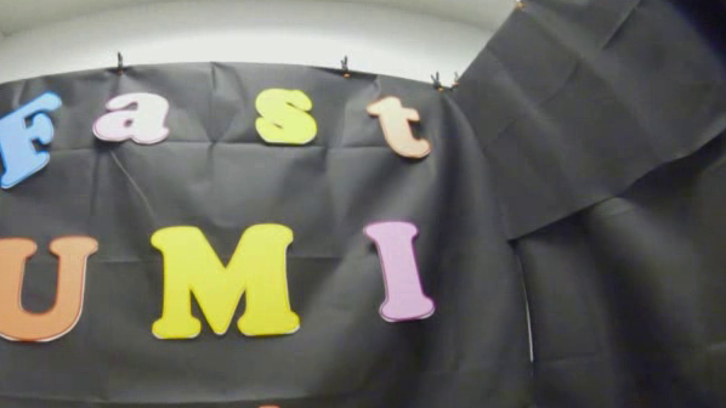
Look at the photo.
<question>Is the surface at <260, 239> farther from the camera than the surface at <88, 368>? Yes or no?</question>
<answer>Yes.</answer>
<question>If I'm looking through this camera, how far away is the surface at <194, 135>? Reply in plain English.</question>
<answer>The camera is 40.4 inches from the surface at <194, 135>.</answer>
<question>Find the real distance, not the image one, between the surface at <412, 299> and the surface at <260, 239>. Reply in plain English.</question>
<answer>Best guess: 17.4 inches.</answer>
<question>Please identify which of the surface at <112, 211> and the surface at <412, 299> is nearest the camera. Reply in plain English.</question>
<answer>The surface at <112, 211> is nearer.</answer>
